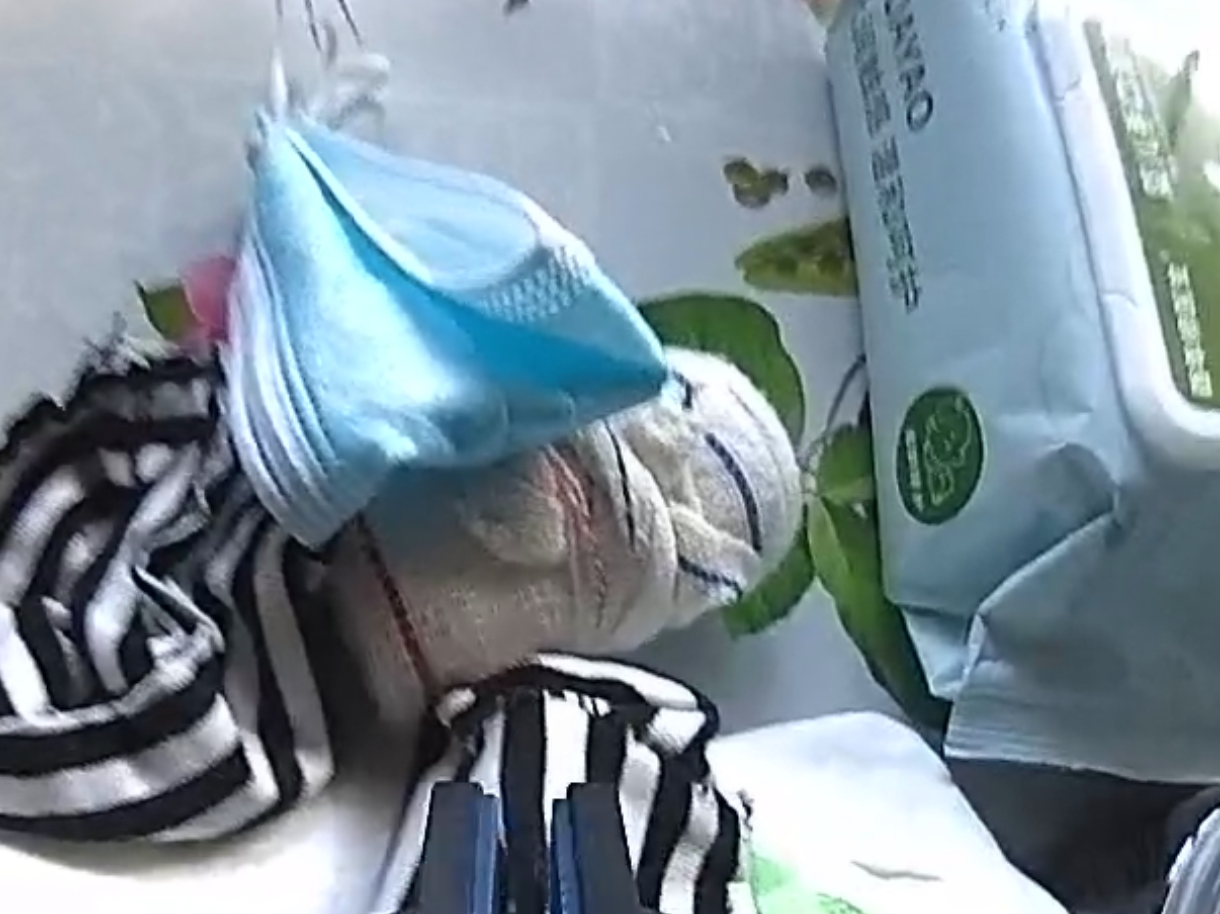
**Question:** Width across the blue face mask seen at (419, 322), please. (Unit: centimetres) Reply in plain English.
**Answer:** The blue face mask seen at (419, 322): about 4.8 cm.

